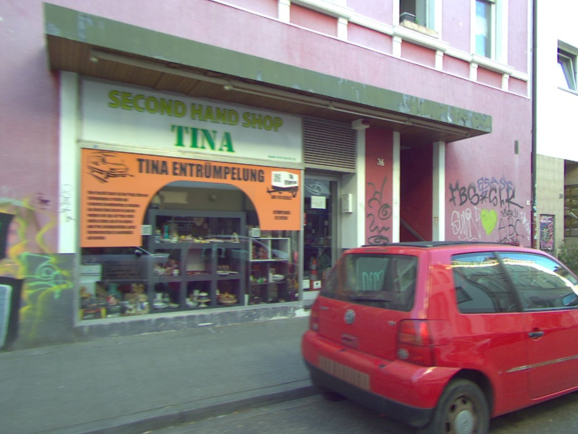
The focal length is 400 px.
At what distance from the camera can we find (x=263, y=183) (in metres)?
6.29

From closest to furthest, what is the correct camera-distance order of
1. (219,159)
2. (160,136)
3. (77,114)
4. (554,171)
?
1. (77,114)
2. (160,136)
3. (219,159)
4. (554,171)

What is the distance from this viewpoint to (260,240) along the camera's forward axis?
21.8 ft

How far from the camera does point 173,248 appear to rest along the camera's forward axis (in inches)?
231

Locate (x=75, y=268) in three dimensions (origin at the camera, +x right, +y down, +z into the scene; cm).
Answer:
(-264, 61, 500)

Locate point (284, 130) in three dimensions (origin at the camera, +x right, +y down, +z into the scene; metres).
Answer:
(-0.06, -1.34, 6.51)

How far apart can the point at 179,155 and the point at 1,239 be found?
7.52ft

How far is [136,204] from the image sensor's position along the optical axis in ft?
17.6

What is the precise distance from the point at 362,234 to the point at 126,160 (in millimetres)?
4070

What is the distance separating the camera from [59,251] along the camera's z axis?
4.88m

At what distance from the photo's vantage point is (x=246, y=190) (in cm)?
616

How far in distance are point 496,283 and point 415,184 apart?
5.73 metres

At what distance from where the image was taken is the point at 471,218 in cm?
873

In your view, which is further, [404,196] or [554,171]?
[554,171]

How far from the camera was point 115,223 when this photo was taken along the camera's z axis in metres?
5.23

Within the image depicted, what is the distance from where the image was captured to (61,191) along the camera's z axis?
16.1ft

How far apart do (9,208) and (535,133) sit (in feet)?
36.6

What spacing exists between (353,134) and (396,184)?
2459 mm

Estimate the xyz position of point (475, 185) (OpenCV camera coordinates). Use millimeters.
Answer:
(4116, -669, 8827)

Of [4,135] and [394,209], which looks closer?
[4,135]

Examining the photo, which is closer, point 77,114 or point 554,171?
point 77,114

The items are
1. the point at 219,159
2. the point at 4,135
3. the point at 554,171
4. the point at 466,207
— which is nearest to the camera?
the point at 4,135

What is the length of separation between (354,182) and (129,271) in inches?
160
